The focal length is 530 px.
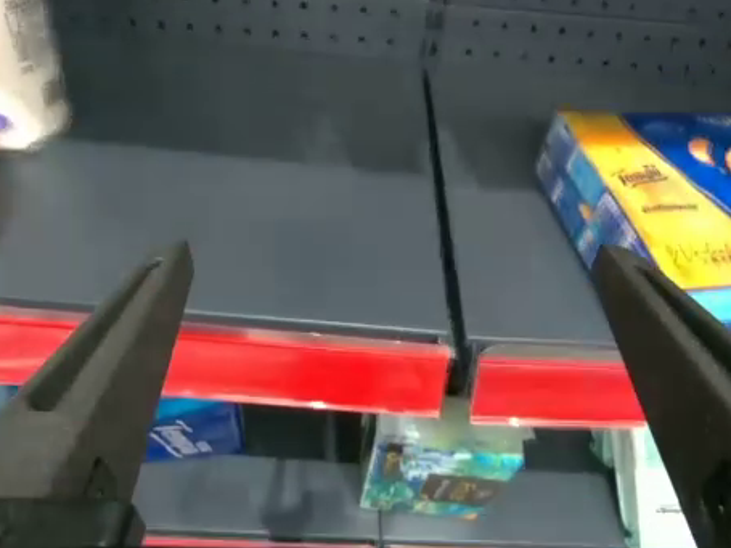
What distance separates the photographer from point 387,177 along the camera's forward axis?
0.365m

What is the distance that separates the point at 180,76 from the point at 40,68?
116 mm

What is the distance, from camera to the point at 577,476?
671 mm

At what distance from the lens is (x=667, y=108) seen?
0.469 m

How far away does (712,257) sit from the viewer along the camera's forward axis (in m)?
0.273

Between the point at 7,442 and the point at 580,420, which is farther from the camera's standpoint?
the point at 580,420

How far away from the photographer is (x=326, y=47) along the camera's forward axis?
46.8cm

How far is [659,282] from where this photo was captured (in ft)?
0.367

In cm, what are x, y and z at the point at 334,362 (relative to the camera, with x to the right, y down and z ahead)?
(-1.6, 4.6, 27.4)

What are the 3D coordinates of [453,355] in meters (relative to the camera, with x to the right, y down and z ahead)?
(0.046, 0.043, 0.281)

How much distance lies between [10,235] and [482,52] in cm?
39.8

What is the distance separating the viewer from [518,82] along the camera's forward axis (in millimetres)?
472

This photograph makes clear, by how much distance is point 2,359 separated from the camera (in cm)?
26.6

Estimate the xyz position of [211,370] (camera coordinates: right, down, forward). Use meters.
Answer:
(-0.081, 0.050, 0.274)

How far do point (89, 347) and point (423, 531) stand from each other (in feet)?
1.985

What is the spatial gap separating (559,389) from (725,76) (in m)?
0.392

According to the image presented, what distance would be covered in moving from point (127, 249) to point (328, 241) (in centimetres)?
11.6

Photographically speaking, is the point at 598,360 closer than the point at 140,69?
Yes

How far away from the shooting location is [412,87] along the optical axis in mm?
447

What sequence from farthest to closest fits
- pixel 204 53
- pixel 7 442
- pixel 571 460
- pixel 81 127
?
1. pixel 571 460
2. pixel 204 53
3. pixel 81 127
4. pixel 7 442

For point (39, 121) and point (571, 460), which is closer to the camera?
point (39, 121)

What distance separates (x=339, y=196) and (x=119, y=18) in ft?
0.914

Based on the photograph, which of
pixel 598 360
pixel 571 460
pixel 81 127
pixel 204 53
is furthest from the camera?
pixel 571 460
